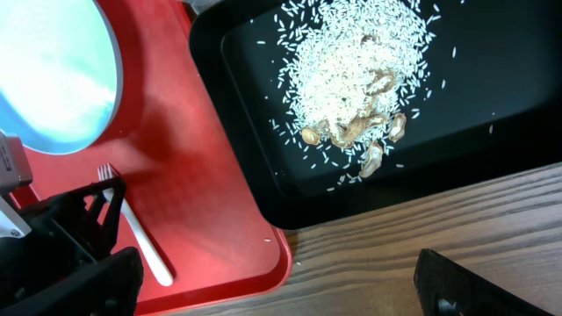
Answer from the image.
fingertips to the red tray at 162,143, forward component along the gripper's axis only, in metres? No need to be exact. About 0.20 metres, forward only.
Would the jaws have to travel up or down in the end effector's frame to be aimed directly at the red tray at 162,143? In the tool frame, the vertical direction toward the red tray at 162,143 is down.
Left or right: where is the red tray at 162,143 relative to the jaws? Easy: left.
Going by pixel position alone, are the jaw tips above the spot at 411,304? Yes.
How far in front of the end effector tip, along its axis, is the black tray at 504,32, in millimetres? Estimated 153 millimetres.
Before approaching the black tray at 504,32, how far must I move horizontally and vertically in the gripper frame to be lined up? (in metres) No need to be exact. Shift 0.16 metres to the right and 0.07 metres up.
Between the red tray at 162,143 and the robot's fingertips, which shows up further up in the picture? In the picture, the red tray at 162,143 appears further up.
